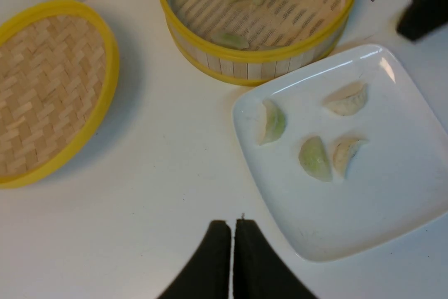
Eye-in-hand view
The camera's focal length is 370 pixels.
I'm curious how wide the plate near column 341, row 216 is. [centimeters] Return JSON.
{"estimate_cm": 23.4}

